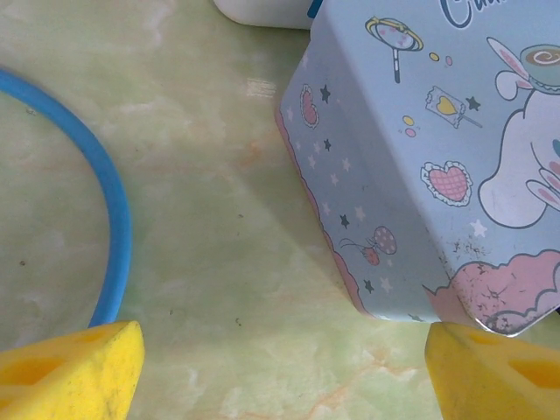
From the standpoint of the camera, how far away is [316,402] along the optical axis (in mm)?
153

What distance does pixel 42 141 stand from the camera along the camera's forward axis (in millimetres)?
149

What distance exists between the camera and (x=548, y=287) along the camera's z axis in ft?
0.357

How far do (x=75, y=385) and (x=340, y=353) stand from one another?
12.3 centimetres

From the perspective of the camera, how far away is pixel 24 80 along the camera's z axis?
149mm

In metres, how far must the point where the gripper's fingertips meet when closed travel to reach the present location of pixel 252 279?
0.065

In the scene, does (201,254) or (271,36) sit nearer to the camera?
(201,254)

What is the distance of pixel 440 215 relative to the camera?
0.105m

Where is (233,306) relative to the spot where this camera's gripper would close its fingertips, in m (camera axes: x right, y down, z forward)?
(-0.022, 0.013, 0.058)

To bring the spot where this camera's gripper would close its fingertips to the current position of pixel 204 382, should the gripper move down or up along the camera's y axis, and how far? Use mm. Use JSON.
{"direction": "down", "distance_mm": 42}

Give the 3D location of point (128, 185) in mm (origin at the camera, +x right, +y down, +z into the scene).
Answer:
(-68, -11, 154)

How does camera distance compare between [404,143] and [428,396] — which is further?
[428,396]

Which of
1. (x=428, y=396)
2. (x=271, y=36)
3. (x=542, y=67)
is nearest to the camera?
(x=542, y=67)

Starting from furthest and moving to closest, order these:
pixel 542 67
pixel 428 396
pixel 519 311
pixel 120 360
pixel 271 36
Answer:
1. pixel 271 36
2. pixel 428 396
3. pixel 542 67
4. pixel 519 311
5. pixel 120 360

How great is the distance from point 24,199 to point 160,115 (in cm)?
6.8

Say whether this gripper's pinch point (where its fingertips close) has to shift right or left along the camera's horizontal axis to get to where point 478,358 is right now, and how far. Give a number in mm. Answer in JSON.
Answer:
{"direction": "right", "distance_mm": 40}

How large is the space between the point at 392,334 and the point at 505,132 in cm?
10.5

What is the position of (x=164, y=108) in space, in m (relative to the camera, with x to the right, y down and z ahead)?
(-0.056, -0.050, 0.168)

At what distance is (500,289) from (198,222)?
4.71 inches

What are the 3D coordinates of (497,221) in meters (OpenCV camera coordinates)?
(0.070, 0.004, 0.110)

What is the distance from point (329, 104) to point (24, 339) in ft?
0.480

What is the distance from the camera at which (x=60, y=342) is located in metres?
0.077

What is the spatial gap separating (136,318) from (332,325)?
3.47 inches

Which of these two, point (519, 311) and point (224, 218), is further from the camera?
point (224, 218)

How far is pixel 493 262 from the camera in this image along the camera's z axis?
0.106m

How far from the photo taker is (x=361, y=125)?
0.116 m

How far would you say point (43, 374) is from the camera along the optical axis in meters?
0.070
